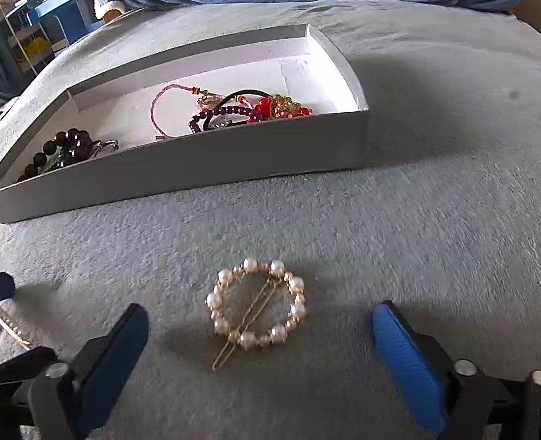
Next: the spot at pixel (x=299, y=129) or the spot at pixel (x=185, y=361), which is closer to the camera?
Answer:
the spot at pixel (x=185, y=361)
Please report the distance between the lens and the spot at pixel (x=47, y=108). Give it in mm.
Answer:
251 mm
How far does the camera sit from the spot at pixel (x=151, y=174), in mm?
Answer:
159 mm
